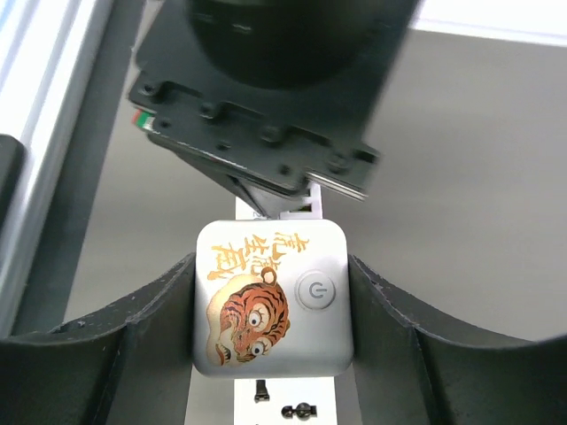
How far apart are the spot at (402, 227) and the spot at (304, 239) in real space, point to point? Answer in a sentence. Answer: Taking depth into account, the spot at (402, 227) and the spot at (304, 239) are 12.1 cm apart.
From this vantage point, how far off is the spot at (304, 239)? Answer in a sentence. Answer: The distance between the lens and the spot at (304, 239) is 13.0 cm.
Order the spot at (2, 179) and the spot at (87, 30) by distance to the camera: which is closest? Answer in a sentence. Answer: Between the spot at (2, 179) and the spot at (87, 30), the one more in the foreground is the spot at (2, 179).
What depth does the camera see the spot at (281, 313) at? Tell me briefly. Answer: The depth of the spot at (281, 313) is 12.1 cm.
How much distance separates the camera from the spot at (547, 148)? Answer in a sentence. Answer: The estimated depth of the spot at (547, 148) from the camera is 25.4 cm.
